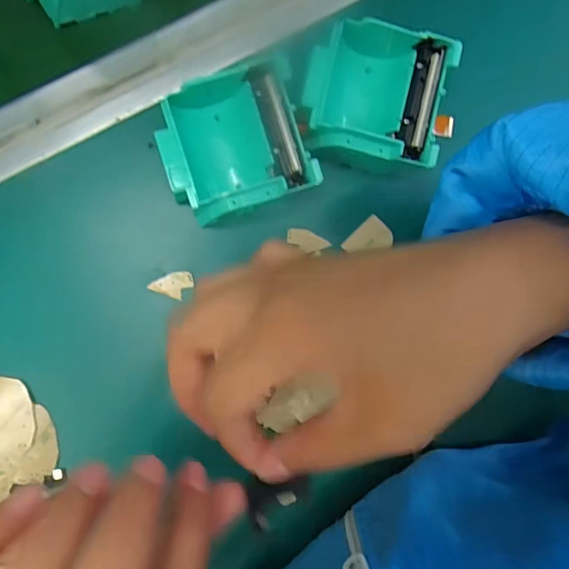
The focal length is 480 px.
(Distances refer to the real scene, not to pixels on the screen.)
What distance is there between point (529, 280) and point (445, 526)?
0.401 ft

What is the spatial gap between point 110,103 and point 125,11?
0.059 meters

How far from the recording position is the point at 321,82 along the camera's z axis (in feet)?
0.875

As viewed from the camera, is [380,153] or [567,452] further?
[567,452]

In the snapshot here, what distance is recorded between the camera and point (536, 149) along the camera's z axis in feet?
0.500

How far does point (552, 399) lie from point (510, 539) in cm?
15.9

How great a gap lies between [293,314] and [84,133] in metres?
0.208

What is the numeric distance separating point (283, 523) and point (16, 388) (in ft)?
0.580

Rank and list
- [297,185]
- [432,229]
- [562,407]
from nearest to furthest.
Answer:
[432,229] → [297,185] → [562,407]

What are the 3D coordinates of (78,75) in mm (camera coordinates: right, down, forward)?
(-125, -126, 288)

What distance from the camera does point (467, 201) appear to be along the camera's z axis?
0.190 meters

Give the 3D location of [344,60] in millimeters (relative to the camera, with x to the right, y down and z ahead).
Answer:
(37, -138, 293)

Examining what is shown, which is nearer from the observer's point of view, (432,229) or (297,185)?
(432,229)

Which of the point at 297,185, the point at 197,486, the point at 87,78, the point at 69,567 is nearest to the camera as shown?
the point at 69,567

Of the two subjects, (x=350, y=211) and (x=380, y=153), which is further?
(x=350, y=211)

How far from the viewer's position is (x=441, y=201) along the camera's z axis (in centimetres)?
19.7

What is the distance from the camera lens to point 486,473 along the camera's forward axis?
26.2cm

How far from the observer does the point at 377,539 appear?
212mm

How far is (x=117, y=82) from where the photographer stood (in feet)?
0.946

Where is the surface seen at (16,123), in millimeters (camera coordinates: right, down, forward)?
(-158, -95, 281)

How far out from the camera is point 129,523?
0.427ft

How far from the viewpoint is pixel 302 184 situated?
0.856 feet

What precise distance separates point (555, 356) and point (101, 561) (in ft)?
0.511
